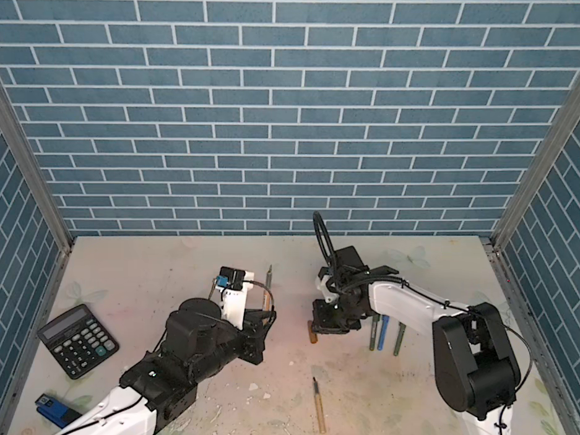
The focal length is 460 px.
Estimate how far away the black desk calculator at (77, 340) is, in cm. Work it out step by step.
Actual size: about 12.1 cm
Endpoints: (54, 357), (100, 322)
Size in the image = sqrt((100 - 54)^2 + (357 - 322)^2) = 58 px
Distance from the camera = focal length * actual size / size in the image = 460 * 12.1 / 58 = 96.0 cm
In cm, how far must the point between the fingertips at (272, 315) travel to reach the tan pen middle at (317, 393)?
26.4
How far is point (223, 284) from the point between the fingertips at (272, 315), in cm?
14.5
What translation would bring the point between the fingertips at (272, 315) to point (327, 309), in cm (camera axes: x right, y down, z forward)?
11.5, -0.2, 15.9
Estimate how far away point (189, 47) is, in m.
0.88
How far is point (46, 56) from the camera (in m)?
0.89
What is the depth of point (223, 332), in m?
0.68
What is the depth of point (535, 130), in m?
1.02
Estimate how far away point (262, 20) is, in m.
0.84
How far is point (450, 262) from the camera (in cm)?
121.6
